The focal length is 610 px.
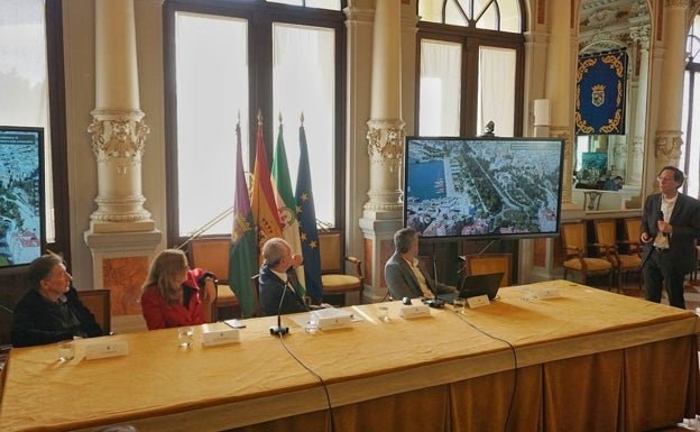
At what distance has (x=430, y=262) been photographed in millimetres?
6879

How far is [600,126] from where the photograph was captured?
8.68 meters

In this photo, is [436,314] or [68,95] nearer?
[436,314]

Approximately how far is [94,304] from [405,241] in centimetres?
206

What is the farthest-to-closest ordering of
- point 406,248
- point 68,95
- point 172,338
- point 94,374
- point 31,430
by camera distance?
point 68,95 → point 406,248 → point 172,338 → point 94,374 → point 31,430

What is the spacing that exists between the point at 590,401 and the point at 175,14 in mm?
4736

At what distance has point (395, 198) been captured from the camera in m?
6.41

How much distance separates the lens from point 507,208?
6.22 meters

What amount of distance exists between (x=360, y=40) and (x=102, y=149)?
2829mm

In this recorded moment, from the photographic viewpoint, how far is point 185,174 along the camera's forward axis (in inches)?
230

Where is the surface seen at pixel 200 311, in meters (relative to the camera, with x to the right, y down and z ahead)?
(-0.88, 0.56, 3.58)

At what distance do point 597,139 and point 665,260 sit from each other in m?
5.21

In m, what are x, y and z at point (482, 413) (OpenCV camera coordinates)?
(0.63, 0.93, 2.88)

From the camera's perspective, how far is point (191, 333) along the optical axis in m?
3.06

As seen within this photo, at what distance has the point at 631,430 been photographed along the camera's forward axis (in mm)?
3270

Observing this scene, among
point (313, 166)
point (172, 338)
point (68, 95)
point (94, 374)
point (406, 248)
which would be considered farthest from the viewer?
point (313, 166)

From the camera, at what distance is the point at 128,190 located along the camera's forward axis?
16.9ft

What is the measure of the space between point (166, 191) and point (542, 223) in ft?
12.5

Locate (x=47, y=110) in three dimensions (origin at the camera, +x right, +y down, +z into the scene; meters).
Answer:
(-2.56, -0.89, 5.16)

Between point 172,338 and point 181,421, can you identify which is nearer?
point 181,421

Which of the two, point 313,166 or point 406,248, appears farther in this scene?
point 313,166

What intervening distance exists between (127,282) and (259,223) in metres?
1.20

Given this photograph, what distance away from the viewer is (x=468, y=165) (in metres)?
6.01
